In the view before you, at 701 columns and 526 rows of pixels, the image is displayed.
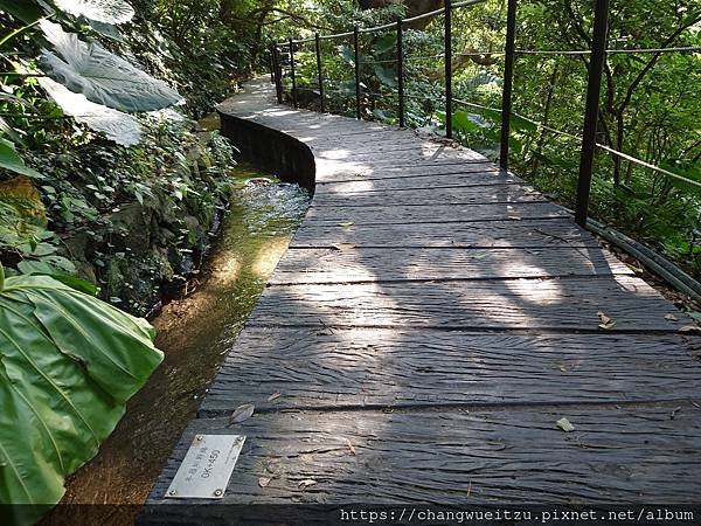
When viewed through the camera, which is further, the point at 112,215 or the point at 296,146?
the point at 296,146

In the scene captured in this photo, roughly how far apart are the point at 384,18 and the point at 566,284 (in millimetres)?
6621

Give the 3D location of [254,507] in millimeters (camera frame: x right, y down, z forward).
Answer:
(-166, 421, 874)

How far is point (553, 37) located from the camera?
360 cm

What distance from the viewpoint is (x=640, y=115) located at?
11.1 feet

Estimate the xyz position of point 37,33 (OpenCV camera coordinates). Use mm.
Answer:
(-1024, -752, 1663)

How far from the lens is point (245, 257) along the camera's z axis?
337cm

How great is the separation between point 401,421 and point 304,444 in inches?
8.1

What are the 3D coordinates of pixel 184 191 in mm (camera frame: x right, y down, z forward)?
(-1019, -440, 3107)

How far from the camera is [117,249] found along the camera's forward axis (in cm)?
256

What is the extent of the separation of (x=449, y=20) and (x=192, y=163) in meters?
2.10

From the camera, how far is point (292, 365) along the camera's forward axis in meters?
1.27

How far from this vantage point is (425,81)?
757 cm

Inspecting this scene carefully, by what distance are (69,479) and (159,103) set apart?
1306 mm

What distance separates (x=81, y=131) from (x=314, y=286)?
201cm

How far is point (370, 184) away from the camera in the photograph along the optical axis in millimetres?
2996

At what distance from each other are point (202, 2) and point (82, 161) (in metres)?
9.06

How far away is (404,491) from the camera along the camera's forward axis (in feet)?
2.91

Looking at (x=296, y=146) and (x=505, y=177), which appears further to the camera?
(x=296, y=146)

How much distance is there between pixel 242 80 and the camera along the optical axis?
41.4 ft

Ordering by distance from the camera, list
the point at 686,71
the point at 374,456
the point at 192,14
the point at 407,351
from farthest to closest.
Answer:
the point at 192,14 > the point at 686,71 > the point at 407,351 > the point at 374,456

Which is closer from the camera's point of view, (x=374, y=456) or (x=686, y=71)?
(x=374, y=456)

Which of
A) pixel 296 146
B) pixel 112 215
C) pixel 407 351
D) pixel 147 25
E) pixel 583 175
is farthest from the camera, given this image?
pixel 147 25
